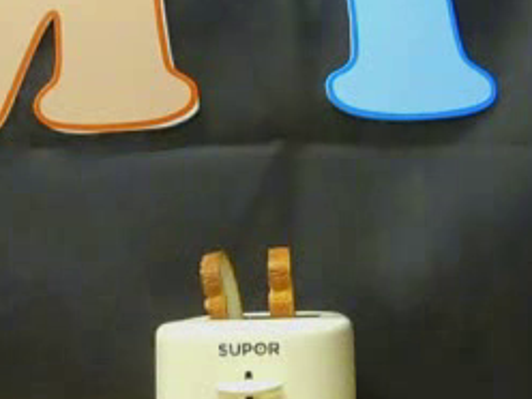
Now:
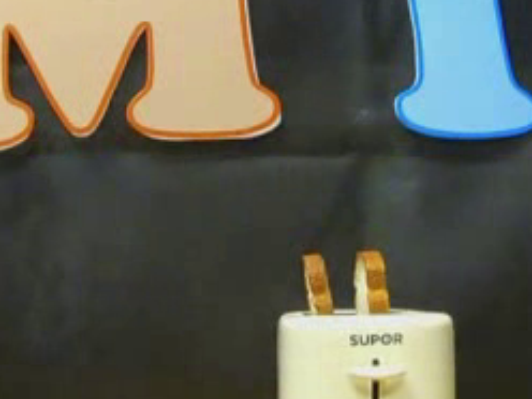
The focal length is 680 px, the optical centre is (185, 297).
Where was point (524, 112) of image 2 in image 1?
[476, 89]
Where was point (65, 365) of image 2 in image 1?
out of view
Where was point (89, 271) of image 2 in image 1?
[0, 273]
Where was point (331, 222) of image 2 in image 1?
[254, 215]
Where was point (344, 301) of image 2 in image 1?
[253, 303]
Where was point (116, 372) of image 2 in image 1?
[34, 378]
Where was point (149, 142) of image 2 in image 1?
[58, 136]
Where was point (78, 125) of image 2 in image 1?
out of view
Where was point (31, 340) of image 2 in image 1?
out of view
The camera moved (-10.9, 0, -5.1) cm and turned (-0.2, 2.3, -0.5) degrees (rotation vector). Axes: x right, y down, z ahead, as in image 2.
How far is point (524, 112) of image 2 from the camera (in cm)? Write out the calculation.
In image 1: (476, 89)
Lens distortion: too large to triangulate
Depth by eye ≈ 64.8 cm
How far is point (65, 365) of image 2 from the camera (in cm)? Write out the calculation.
In image 1: out of view, so can't triangulate
Depth by eye ≈ 72.5 cm
